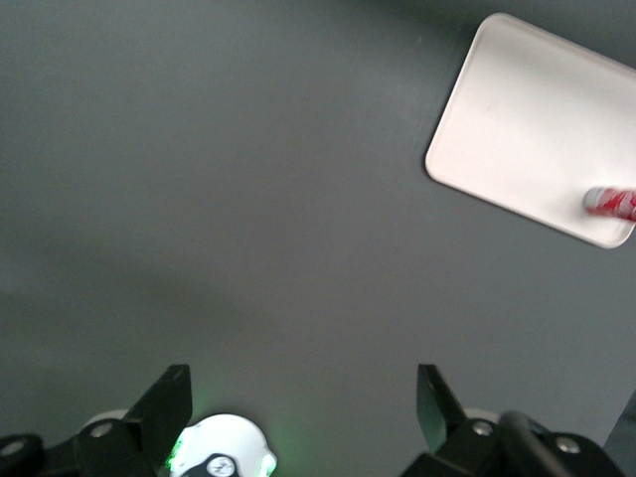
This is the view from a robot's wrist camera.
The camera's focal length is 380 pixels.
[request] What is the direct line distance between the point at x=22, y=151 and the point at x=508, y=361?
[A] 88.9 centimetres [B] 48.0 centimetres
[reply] A
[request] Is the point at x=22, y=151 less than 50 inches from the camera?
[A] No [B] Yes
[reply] B
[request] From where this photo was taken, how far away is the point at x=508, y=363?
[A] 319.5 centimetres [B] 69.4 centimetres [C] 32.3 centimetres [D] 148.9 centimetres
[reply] B
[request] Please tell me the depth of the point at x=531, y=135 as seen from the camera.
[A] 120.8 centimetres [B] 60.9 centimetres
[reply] B
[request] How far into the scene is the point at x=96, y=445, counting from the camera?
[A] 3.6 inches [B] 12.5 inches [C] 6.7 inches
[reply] A
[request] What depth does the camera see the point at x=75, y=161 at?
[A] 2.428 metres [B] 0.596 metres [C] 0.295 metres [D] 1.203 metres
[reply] B
